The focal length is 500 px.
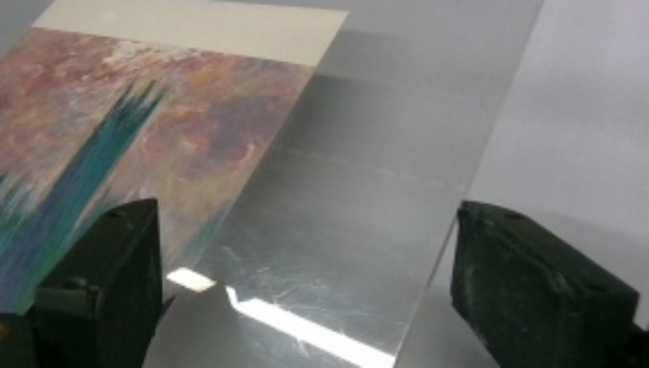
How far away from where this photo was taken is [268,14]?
0.501ft

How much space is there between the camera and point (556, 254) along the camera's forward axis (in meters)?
0.078

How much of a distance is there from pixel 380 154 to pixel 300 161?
25mm

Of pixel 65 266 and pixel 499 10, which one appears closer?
pixel 65 266

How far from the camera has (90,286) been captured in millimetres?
63

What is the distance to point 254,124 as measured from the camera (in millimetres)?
127

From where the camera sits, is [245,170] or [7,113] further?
[7,113]

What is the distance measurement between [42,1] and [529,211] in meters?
0.250

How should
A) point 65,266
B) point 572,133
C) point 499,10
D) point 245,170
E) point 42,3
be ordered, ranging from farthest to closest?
point 42,3, point 499,10, point 572,133, point 245,170, point 65,266

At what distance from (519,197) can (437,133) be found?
29 millimetres

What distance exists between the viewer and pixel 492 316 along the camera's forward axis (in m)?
0.088

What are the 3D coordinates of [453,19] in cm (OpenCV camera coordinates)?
(4.0, -5.2, 16.6)

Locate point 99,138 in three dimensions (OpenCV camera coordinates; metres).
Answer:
(-0.066, -0.013, 0.138)

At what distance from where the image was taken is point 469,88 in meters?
0.154

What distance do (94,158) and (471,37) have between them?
119mm

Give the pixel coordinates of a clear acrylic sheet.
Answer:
(353, 190)

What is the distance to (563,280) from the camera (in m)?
0.072

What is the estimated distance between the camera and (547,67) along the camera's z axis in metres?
0.150
